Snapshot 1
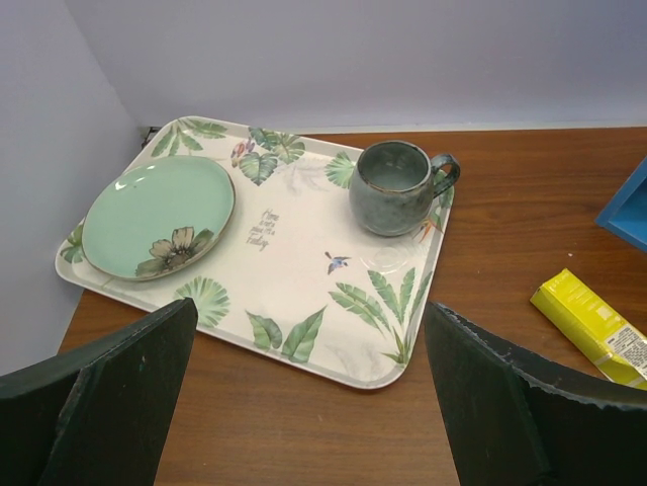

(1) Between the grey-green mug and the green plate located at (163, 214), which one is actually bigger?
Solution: The green plate
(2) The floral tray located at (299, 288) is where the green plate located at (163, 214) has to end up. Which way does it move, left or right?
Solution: Right
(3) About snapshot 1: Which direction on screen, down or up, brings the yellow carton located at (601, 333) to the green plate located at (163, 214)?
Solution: Up
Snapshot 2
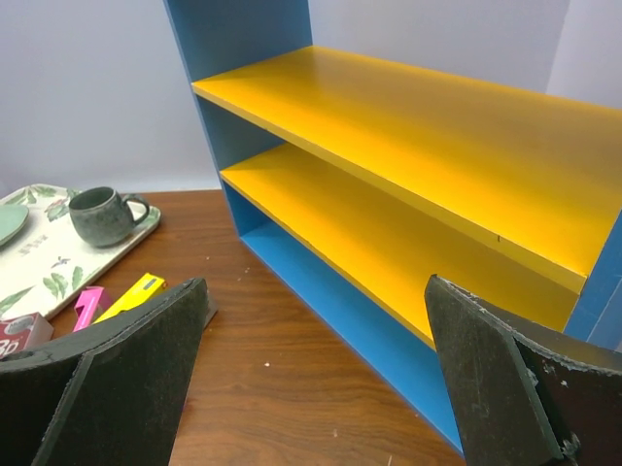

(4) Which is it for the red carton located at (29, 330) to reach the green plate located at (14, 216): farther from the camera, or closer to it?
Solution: Farther
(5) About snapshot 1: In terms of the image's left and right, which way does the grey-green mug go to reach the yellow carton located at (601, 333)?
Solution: Right
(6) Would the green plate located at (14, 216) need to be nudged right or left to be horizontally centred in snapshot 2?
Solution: Right
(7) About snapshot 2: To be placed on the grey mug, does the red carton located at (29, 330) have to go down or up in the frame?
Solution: Up
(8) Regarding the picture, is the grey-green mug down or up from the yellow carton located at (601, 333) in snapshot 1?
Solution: Up
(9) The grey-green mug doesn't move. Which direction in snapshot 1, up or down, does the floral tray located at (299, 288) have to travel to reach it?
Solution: Up
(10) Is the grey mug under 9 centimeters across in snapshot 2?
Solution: No
